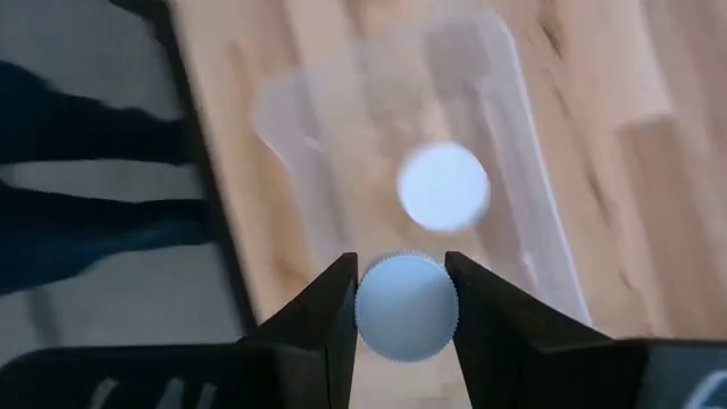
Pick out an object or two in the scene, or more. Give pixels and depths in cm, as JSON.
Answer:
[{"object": "pale blue-white ribbed cap", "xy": [408, 309], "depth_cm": 8.8}]

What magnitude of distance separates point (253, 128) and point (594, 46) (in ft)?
0.836

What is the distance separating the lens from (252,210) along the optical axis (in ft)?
1.015

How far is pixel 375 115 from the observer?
0.277 metres

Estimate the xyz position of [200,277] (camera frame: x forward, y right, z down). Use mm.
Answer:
(1027, -480, 208)

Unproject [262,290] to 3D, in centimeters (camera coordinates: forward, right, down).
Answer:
(31.0, -9.2, 7.3)

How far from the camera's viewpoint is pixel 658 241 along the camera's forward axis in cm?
22.9

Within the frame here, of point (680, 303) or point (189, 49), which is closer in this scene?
point (680, 303)

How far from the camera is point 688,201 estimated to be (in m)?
0.224

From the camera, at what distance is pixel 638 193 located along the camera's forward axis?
231 mm

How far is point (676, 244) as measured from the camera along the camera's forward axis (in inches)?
8.92

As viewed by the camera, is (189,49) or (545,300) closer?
(545,300)

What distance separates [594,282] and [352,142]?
193 millimetres

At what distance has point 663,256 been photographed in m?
0.228

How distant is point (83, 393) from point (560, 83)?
27.3 cm

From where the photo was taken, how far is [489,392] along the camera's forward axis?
0.239ft

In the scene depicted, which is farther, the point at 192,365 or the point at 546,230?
the point at 546,230

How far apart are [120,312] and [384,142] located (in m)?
1.190
